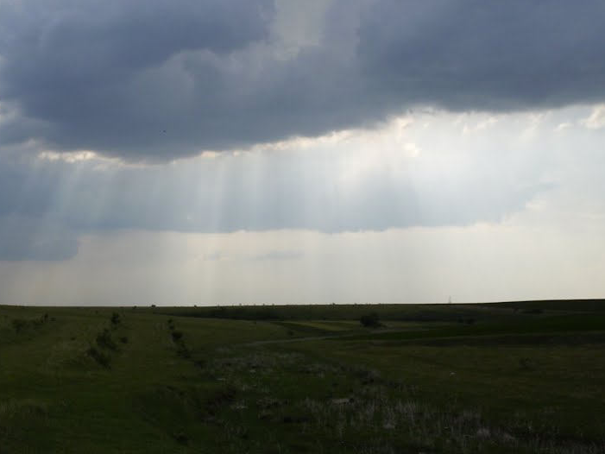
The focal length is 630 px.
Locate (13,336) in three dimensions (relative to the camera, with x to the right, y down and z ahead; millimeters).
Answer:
(-23672, 8953, 51108)

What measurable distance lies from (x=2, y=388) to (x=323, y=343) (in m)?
56.2

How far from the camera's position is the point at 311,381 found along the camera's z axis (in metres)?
42.8

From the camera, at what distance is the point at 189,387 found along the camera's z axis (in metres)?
35.7

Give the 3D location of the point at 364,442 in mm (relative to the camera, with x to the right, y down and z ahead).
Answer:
(2439, 8557, 25835)

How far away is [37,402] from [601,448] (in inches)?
847

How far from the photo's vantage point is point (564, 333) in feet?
232

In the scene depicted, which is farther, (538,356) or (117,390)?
(538,356)

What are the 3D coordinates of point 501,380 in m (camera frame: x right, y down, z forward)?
(12.65, 9.73, 41.60)

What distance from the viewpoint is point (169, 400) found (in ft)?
103

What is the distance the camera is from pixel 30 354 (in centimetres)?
4045

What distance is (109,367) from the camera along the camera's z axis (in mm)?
39945

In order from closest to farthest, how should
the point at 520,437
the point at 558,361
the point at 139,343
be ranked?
1. the point at 520,437
2. the point at 558,361
3. the point at 139,343

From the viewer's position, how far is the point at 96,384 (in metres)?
32.3

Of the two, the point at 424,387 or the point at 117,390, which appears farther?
the point at 424,387

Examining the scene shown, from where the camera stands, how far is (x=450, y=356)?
188 feet

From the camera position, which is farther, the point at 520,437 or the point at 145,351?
the point at 145,351

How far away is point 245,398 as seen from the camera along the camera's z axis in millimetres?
35910

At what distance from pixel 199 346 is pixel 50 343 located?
23.3 metres

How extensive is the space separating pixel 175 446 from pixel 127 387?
10.7 meters

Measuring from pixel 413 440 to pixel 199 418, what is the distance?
34.3 ft

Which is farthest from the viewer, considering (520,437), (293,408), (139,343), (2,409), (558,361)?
(139,343)

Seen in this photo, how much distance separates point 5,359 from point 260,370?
19122mm
